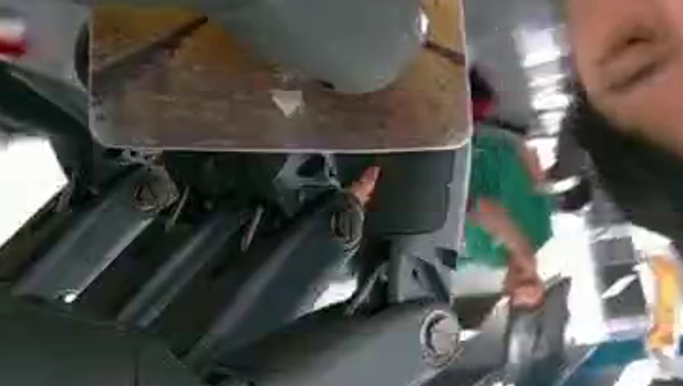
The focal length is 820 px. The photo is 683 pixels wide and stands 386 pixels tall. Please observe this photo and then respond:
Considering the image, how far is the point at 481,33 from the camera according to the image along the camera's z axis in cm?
343.6

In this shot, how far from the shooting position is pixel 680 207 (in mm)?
540

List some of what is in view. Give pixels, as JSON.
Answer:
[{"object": "card", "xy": [222, 108]}]

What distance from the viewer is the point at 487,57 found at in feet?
11.311

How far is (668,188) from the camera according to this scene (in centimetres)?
53.8

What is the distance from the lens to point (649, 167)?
541 millimetres

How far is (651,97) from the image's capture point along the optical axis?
514mm

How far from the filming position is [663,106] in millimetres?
512
